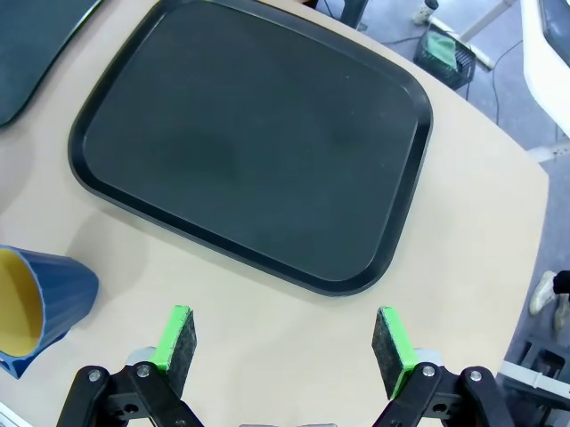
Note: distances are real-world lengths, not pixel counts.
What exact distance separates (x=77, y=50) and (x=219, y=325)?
1.153 ft

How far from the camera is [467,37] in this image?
132.6cm

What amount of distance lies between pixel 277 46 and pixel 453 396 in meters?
0.35

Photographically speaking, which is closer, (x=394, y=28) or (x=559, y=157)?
(x=394, y=28)

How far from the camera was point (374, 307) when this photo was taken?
1.054ft

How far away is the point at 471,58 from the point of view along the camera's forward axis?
1363 millimetres

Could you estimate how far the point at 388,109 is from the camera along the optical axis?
0.34 m

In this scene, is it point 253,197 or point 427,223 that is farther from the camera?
point 427,223

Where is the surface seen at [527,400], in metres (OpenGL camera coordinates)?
(1.323, -0.987, -1.187)

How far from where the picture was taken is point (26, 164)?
266 mm

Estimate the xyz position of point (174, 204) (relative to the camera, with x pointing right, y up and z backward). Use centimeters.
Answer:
(-10.5, 1.5, -29.0)

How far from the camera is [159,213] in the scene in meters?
0.28

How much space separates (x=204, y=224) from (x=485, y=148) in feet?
1.20

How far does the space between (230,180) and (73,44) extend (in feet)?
0.87

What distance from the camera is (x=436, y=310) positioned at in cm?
33.4

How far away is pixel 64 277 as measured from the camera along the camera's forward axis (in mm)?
202

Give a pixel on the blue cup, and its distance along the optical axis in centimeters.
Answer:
[36,302], 22.5 centimeters

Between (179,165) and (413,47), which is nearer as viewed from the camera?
(179,165)
